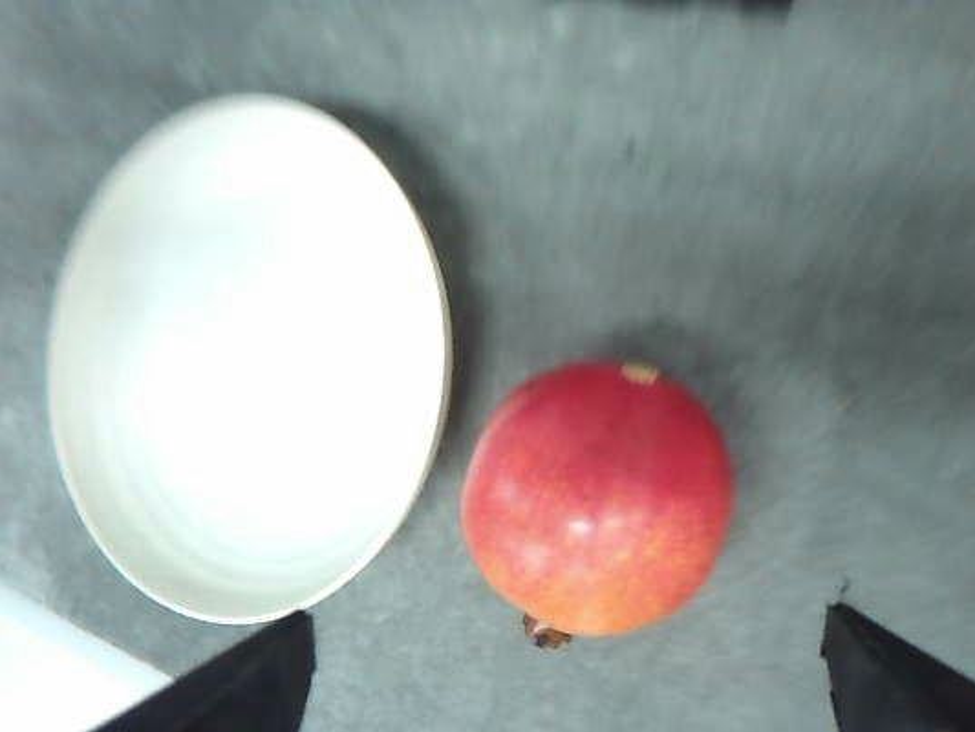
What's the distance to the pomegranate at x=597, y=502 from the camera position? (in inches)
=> Maybe 8.3 inches.
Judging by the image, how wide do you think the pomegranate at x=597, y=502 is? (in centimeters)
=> It measures about 7.6 centimeters.
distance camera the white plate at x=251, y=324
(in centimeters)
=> Close to 35.1 centimeters.
